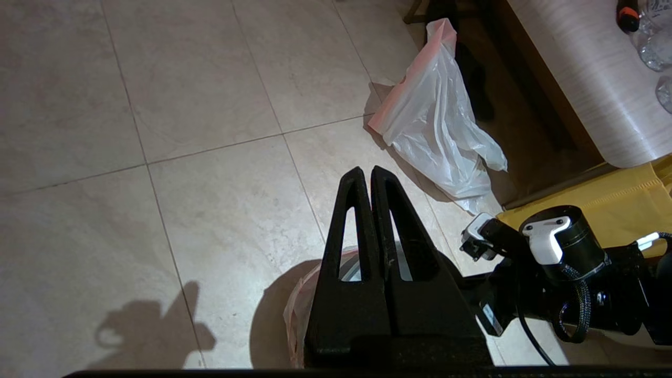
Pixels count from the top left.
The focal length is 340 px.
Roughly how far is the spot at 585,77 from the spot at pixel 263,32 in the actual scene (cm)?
Around 75.7 centimeters
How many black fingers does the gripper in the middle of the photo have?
two
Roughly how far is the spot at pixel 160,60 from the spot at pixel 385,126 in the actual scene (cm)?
Around 56.5 centimeters
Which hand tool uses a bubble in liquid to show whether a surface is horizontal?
a spirit level
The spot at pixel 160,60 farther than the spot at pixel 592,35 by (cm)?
Around 21.3 centimeters
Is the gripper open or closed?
closed, or very nearly
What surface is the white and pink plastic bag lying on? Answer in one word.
floor
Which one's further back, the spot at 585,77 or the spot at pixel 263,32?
The spot at pixel 263,32
